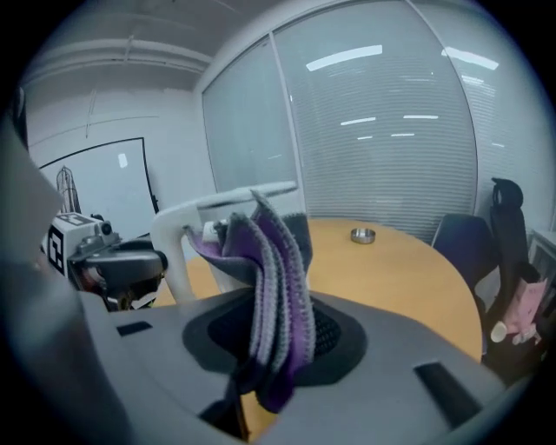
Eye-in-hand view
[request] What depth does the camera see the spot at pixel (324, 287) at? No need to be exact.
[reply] about 30 centimeters
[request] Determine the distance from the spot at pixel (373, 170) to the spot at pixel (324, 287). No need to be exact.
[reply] about 65 centimeters
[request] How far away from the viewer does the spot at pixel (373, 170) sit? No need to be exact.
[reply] about 59 centimeters
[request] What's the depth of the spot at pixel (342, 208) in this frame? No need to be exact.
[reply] about 76 centimeters
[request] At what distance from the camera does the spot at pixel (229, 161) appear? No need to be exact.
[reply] about 115 centimeters
